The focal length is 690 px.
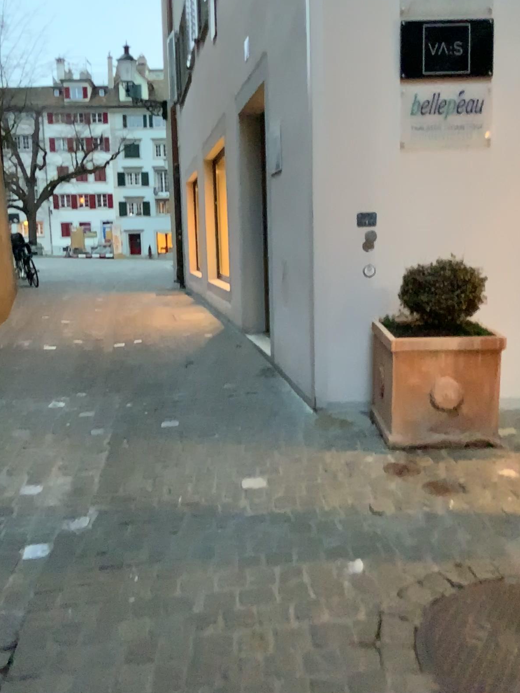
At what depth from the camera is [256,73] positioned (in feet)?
16.0

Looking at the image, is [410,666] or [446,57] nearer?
[410,666]

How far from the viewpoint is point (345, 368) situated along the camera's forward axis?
3.97 m

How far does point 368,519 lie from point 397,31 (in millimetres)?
2625

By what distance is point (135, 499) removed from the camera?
116 inches

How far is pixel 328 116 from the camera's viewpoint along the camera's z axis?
3.75m

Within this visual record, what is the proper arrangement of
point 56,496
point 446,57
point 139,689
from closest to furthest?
point 139,689 → point 56,496 → point 446,57

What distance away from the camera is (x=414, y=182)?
151 inches

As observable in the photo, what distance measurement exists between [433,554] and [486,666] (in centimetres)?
58

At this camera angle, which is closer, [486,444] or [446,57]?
[486,444]

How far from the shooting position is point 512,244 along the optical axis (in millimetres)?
3885

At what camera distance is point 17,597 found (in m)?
2.26

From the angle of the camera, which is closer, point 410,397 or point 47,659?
point 47,659

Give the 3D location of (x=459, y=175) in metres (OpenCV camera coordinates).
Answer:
(1.12, -0.96, 3.83)

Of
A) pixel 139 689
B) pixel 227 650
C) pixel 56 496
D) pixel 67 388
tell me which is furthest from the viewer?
pixel 67 388

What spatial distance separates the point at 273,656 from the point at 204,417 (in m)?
2.17

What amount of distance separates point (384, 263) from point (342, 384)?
73cm

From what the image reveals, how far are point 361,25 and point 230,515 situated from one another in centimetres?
268

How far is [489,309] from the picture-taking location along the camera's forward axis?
3952mm

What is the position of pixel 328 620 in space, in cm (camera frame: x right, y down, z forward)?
(20, 80, 204)

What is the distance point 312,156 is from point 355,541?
216 cm

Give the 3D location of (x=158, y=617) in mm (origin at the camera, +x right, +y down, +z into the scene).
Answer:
(-302, 809, 2096)

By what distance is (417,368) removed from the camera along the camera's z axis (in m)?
3.35
